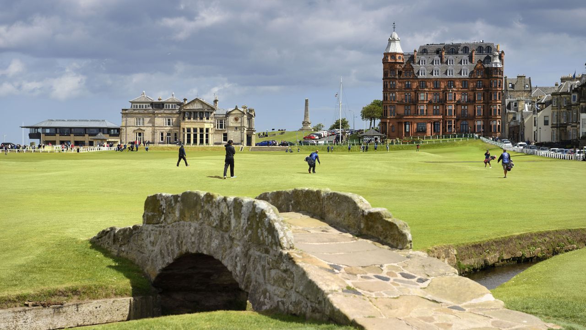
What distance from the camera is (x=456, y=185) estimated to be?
39.9m

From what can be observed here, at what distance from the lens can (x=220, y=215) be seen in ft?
45.9

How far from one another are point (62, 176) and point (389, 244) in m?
35.2

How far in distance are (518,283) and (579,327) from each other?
17.7ft

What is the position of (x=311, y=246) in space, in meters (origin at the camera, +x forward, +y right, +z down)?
(12.78, 0.42, 1.78)

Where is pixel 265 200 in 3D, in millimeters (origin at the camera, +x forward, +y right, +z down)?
(18703, -872, 1122)

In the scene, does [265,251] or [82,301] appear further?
[82,301]

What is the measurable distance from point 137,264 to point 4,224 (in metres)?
6.68

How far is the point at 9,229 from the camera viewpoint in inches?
795

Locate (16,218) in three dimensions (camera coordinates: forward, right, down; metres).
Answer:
(22.69, -10.75, 2.09)

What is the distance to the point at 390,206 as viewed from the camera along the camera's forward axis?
92.8 feet

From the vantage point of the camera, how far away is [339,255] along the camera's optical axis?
12328 millimetres

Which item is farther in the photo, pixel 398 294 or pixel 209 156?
pixel 209 156

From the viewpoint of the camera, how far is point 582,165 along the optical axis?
201ft

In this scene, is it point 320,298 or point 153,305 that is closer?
point 320,298

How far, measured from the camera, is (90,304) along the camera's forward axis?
1545 centimetres

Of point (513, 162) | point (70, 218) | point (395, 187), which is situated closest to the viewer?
point (70, 218)

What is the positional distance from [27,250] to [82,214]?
6382 mm

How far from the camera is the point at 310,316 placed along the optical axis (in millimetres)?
10367

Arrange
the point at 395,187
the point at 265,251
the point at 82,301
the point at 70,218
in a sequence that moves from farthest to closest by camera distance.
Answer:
1. the point at 395,187
2. the point at 70,218
3. the point at 82,301
4. the point at 265,251

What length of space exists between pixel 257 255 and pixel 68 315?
5931 millimetres

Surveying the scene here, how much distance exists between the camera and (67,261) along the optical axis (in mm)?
17078

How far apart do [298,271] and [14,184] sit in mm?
32612
